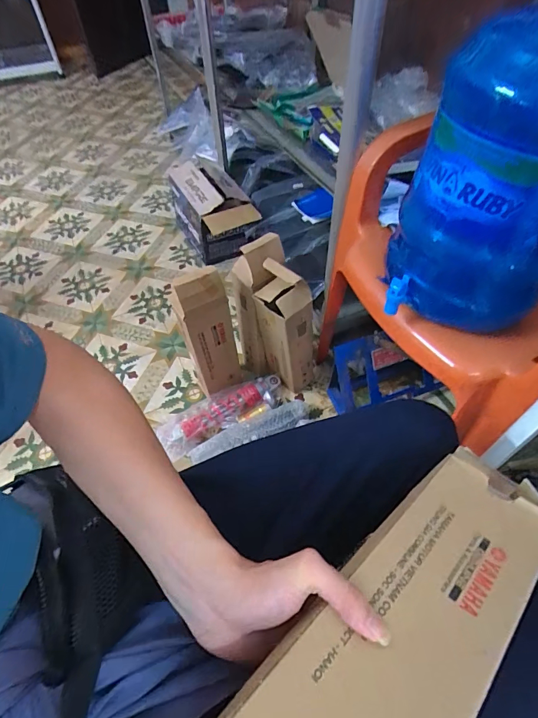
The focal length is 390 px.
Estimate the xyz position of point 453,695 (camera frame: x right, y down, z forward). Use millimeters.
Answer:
(116, 211, 246)

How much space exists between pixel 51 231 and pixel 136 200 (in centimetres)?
31.5

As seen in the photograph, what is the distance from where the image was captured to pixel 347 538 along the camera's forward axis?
1.304 ft

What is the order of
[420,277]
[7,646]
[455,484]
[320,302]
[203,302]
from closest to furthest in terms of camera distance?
[7,646]
[455,484]
[420,277]
[203,302]
[320,302]

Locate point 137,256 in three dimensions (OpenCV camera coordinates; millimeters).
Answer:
(-446, -348, 1329)

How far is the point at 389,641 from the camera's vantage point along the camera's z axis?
0.27m

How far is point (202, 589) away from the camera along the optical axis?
28.7 cm

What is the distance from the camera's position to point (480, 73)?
0.45 metres

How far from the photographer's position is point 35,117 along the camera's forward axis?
1692 millimetres

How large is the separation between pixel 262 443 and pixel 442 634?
0.833 feet

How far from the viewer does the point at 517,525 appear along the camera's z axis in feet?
1.11

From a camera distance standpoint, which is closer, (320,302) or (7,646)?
(7,646)

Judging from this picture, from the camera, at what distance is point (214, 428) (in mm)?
959

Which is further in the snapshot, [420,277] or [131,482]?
[420,277]

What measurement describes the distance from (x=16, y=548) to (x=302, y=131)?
94.0 cm

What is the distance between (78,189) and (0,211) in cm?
27.8

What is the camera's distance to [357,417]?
0.47 meters

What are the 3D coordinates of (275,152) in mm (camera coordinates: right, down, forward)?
(21, -647, 1226)

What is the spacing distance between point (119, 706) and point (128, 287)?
3.833 ft

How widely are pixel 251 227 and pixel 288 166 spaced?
0.23 meters

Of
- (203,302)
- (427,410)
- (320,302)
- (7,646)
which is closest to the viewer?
(7,646)

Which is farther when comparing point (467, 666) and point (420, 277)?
point (420, 277)

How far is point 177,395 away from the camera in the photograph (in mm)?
1046
